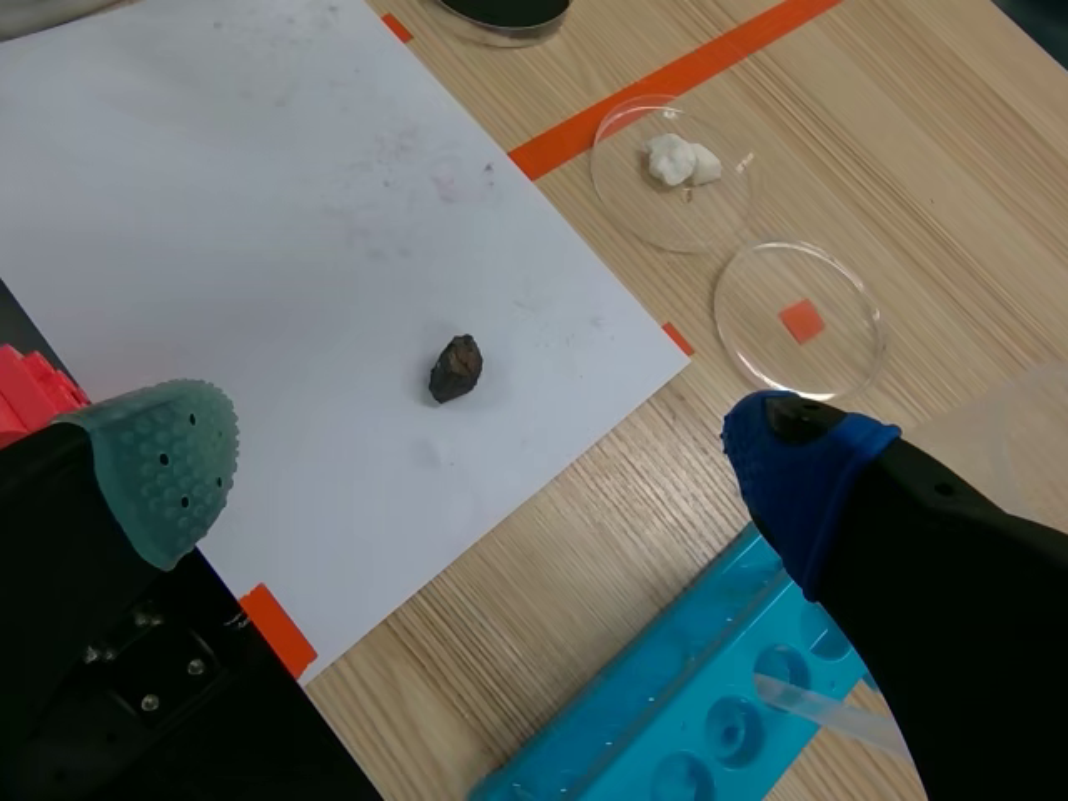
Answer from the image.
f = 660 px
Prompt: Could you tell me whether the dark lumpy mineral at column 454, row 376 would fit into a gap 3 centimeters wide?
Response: yep

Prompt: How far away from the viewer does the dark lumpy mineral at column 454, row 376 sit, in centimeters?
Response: 25.5 centimeters

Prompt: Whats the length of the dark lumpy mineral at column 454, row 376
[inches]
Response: 1.1 inches

